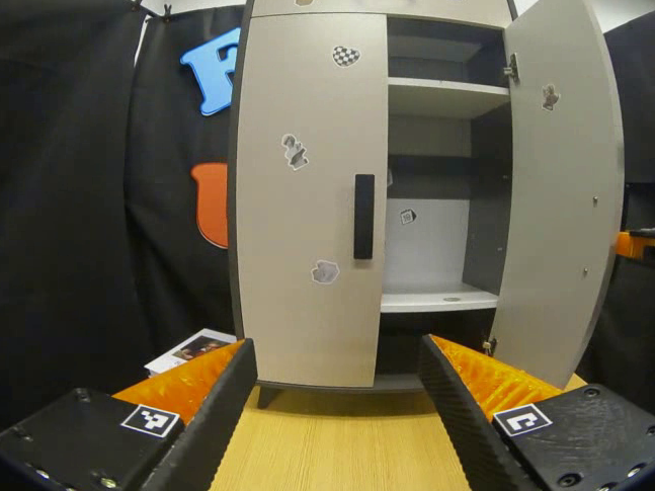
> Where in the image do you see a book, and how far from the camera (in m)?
(194, 347), 0.80 meters
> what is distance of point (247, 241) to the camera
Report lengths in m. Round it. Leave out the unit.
0.53
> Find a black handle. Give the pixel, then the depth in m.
(362, 216), 0.49 meters
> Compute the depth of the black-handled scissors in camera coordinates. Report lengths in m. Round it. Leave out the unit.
Not in view.
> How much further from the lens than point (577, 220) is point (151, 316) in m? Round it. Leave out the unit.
0.75
